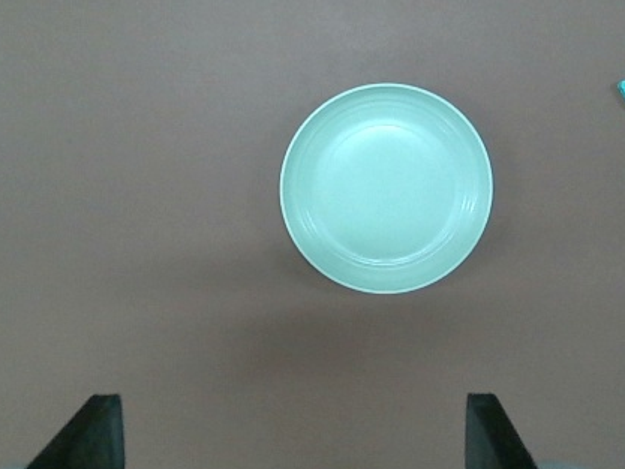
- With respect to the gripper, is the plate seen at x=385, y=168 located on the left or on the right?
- Confirmed: right.
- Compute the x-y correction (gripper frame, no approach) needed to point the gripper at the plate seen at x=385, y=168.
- Go 0.060 m right and 0.044 m up.
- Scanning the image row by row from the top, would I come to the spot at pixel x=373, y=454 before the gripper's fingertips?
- No.
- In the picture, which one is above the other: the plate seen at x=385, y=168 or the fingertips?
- In the picture, the plate seen at x=385, y=168 is above the fingertips.
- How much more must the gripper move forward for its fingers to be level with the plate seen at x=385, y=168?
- 0.400 m forward.
